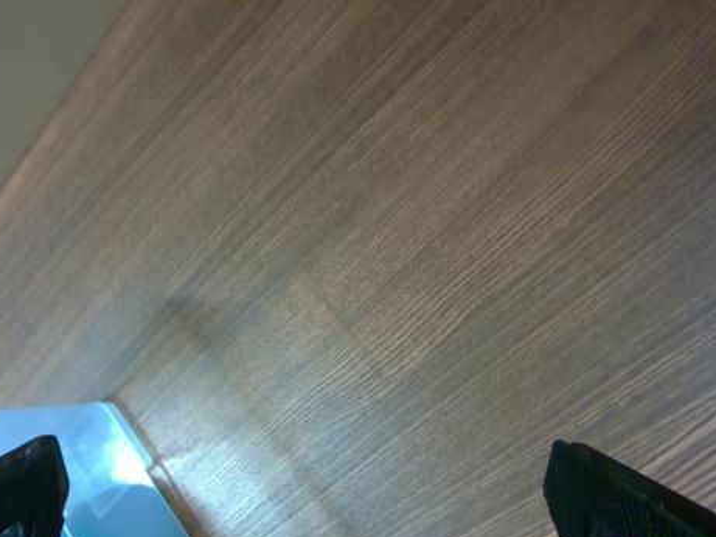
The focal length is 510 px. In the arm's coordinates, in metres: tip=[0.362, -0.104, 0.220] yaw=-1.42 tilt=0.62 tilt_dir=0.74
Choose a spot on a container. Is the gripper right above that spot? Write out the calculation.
Container: pixel (121, 522)
Where the gripper would land: (460, 362)
Error right in the picture ≈ -0.221 m
Error up in the picture ≈ -0.114 m
Picture right, in the arm's axes = (cos(yaw), sin(yaw)) = (cos(-1.42), sin(-1.42)) = (0.150, -0.989)
Picture up, in the arm's axes = (-sin(yaw), cos(yaw)) = (0.989, 0.150)
Move = error right * picture right + error up * picture up = -0.221 * (0.150, -0.989) + (-0.114) * (0.989, 0.150) = (-0.146, 0.201) m
Target = tip + move = (0.362, -0.104) + (-0.146, 0.201) = (0.216, 0.097) m
Distance to move = sqrt((-0.146)^2 + 0.201^2) = 0.248 m
Lined up (within 0.02 m)? 0.248 >= 0.02, so no
